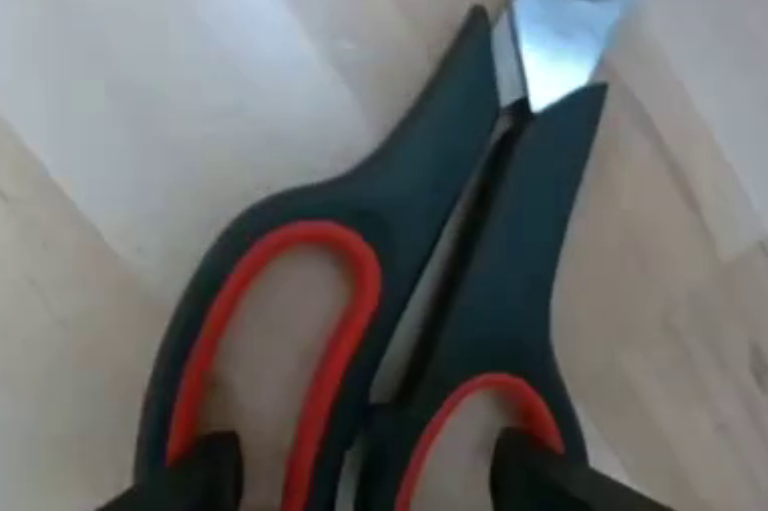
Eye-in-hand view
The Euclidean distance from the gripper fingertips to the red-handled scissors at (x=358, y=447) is 8mm.
